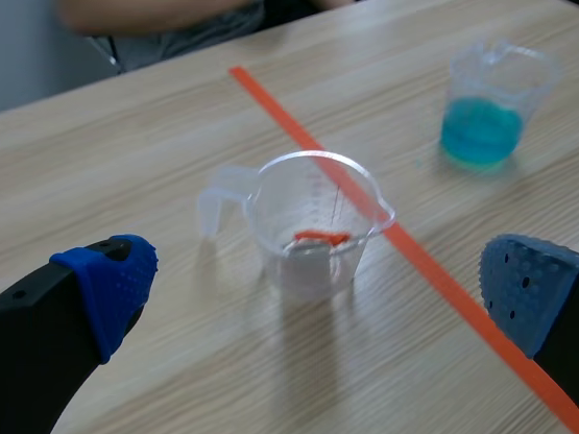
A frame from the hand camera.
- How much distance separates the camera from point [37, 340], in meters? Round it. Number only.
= 0.07
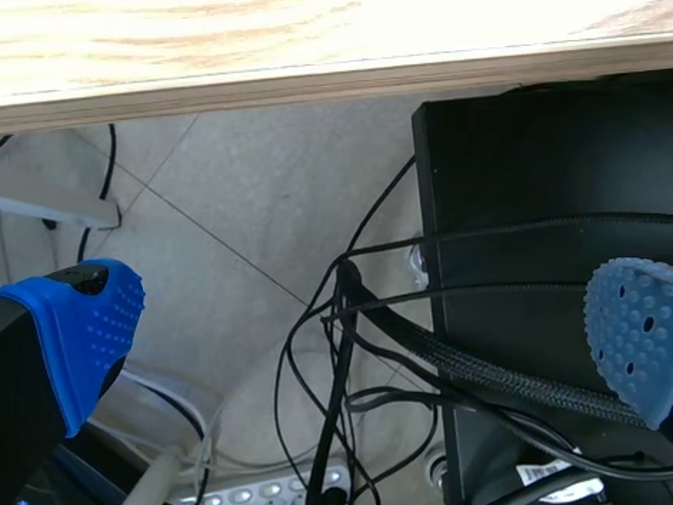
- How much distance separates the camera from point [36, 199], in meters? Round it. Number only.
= 0.55
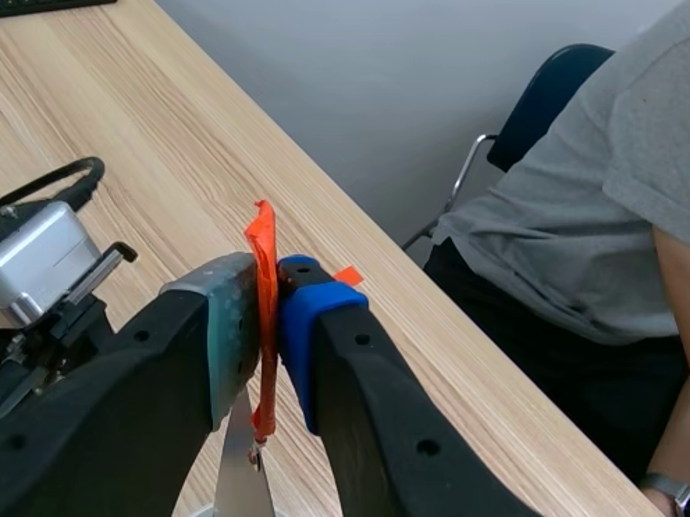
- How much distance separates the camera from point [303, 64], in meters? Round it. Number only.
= 0.91
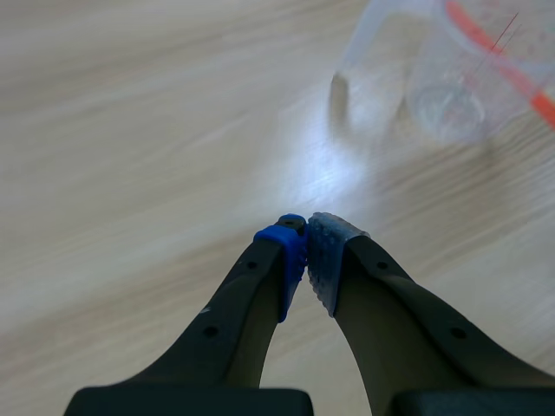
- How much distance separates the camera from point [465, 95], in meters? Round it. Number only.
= 0.28
